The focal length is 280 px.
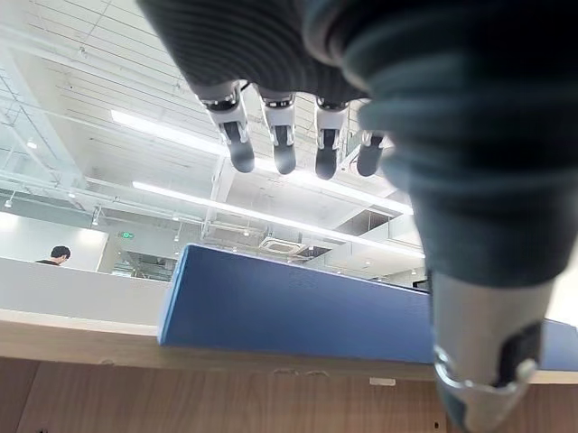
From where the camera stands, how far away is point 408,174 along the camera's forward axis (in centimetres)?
6.3

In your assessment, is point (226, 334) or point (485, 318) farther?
point (226, 334)

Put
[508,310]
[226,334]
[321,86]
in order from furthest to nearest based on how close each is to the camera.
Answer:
[226,334] → [321,86] → [508,310]

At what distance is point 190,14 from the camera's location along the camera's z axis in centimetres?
7.1

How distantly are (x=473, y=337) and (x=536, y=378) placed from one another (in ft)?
0.809

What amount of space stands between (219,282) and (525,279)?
11.2 cm

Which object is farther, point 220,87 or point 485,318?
point 220,87

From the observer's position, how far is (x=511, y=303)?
65mm

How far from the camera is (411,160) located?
6.1cm

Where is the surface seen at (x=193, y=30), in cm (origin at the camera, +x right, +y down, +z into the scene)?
(-2.6, -5.3, 7.4)

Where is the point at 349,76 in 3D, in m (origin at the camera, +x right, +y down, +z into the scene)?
(0.013, -0.037, 0.067)

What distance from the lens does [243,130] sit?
16.1 cm

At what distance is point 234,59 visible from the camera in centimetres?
8.2

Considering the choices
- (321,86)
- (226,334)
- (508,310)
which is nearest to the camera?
(508,310)

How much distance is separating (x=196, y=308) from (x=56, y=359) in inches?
2.06

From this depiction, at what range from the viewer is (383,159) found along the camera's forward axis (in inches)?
2.80

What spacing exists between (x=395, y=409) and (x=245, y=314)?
0.346 m

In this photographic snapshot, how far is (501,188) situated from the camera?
53 millimetres

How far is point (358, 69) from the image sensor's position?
0.198 ft

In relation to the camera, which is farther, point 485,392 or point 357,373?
point 357,373

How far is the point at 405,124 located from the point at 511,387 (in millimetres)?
76

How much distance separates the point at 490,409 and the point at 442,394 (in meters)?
0.012

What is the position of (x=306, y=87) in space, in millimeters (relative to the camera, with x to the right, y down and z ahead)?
(4, -47, 91)
